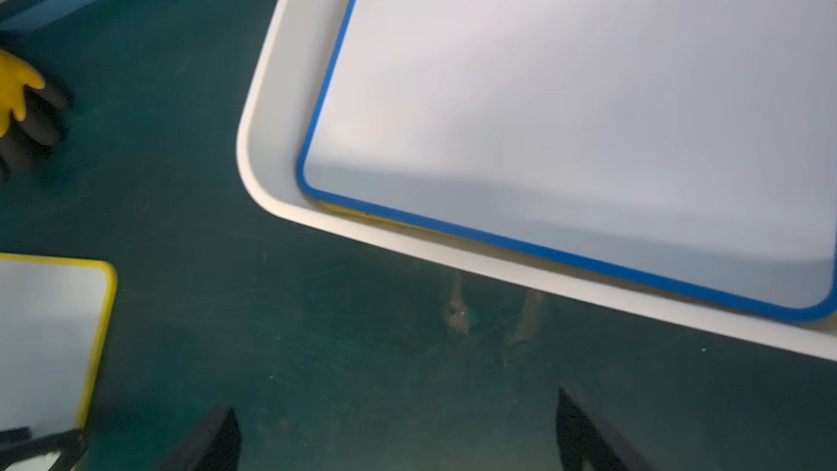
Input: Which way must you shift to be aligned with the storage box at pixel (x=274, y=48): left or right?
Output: left
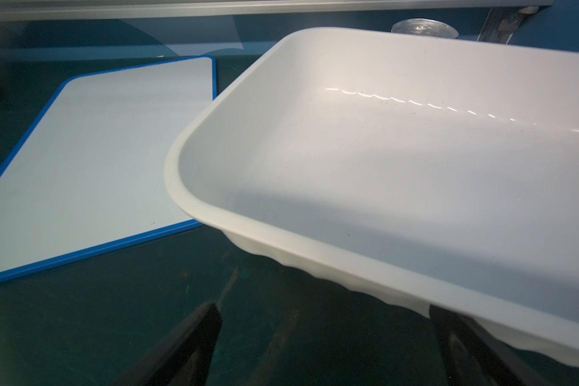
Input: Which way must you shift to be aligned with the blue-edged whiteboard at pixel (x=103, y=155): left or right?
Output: left
